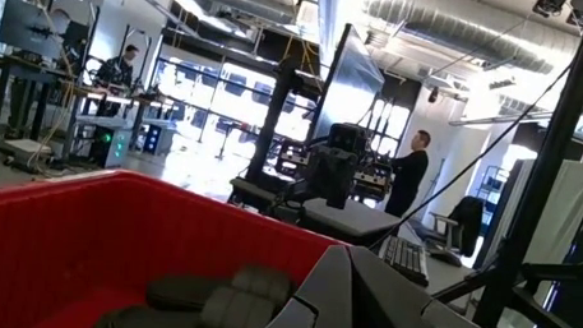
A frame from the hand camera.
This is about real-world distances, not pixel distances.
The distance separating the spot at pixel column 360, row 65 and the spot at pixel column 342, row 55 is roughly 20.8 cm.
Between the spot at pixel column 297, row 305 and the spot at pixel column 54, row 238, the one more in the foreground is the spot at pixel column 297, row 305.
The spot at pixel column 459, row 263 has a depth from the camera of 157.4 cm.
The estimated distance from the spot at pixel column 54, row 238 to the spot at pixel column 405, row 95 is 582.4 cm.
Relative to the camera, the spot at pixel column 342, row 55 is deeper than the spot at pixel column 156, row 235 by 44.0 cm.
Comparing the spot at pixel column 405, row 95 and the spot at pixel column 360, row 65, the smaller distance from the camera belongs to the spot at pixel column 360, row 65.
